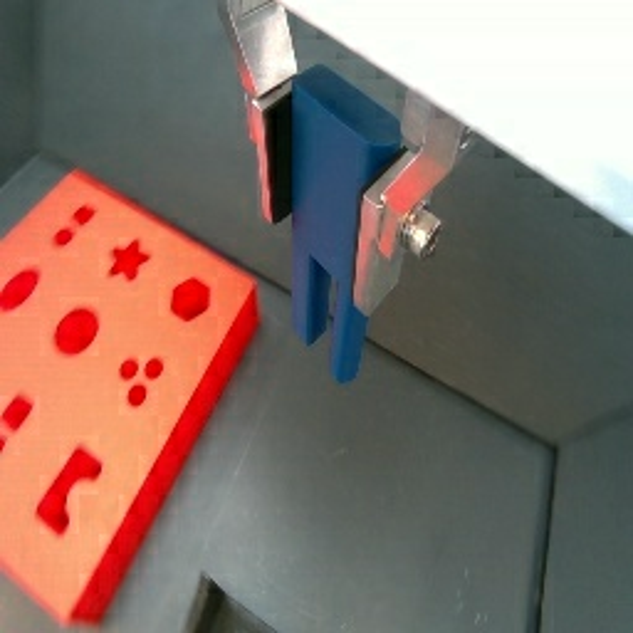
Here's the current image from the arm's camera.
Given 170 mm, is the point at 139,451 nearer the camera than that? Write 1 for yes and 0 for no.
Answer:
0
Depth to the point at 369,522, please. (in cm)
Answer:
Approx. 31.8 cm
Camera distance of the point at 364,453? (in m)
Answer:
Approx. 0.342 m
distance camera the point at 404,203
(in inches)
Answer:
Approx. 4.1 in
